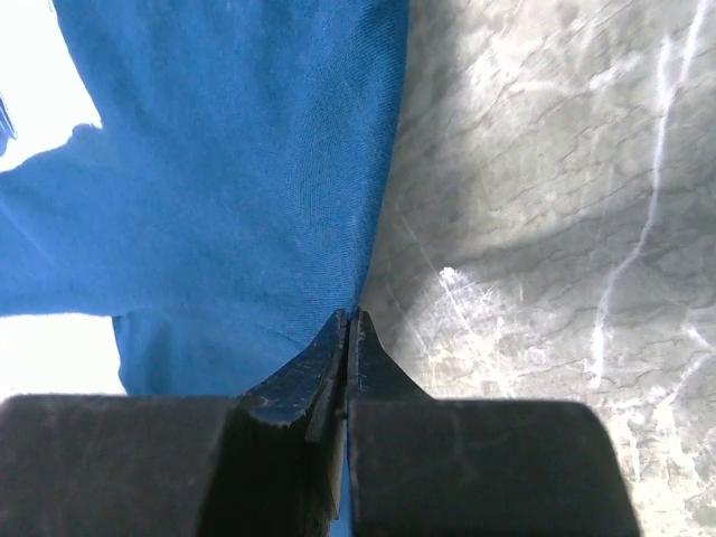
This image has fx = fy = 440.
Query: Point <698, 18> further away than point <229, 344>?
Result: No.
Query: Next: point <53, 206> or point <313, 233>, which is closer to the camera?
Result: point <313, 233>
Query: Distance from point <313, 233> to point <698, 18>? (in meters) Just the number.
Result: 0.135
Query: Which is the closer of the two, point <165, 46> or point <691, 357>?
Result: point <691, 357>
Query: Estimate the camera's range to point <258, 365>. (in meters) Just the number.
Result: 0.234
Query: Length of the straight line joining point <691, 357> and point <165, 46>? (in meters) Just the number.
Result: 0.224
